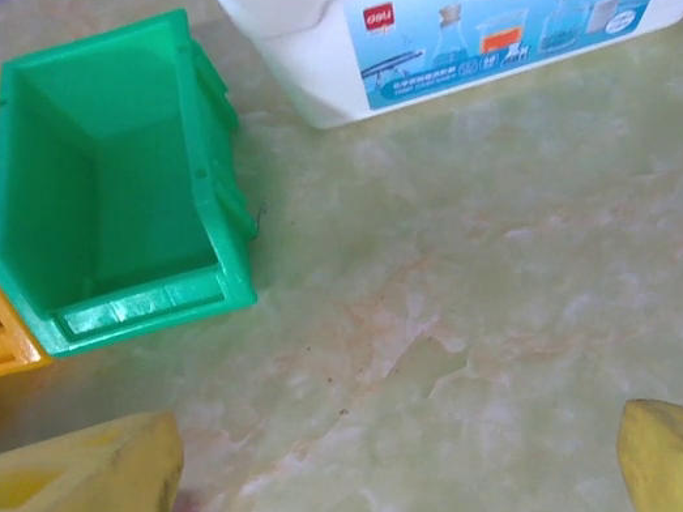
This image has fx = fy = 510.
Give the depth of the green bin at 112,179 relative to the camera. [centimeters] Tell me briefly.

It's about 36.0 centimetres away.

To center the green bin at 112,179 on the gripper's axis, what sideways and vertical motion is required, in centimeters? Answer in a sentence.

Move the gripper 19.8 centimetres to the left and 4.5 centimetres down.

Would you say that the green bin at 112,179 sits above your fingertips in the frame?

Yes.

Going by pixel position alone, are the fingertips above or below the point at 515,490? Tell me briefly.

The fingertips appear above the point at 515,490 in the picture.

